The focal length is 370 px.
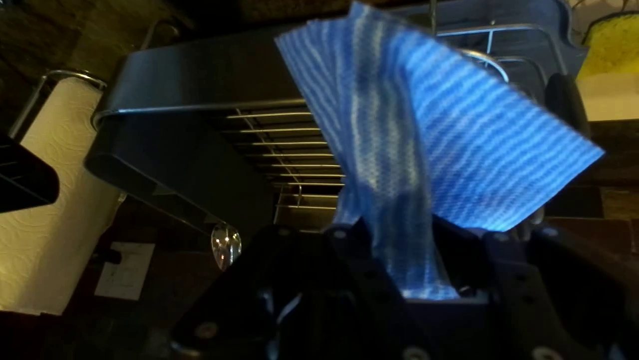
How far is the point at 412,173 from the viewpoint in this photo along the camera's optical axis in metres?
0.132

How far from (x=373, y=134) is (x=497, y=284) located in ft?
0.212

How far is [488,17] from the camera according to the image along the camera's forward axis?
258 mm

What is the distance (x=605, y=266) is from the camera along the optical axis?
105mm

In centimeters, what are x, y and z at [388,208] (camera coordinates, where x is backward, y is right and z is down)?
(-13.3, 2.4, 1.0)

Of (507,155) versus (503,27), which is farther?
(503,27)

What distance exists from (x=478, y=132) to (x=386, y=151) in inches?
1.61

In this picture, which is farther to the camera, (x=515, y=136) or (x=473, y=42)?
(x=473, y=42)

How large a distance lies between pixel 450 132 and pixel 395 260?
0.055 m

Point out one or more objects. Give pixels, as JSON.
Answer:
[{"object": "paper towel roll", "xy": [55, 210]}]

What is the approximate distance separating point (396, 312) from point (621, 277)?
0.068 meters

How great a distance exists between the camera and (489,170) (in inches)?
5.95

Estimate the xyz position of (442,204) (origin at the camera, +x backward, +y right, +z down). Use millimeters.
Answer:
(-160, 53, 10)

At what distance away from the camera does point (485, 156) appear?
0.148 metres

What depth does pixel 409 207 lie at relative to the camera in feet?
0.433

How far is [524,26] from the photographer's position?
0.819ft

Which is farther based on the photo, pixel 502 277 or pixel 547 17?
pixel 547 17

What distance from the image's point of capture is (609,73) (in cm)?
39.1
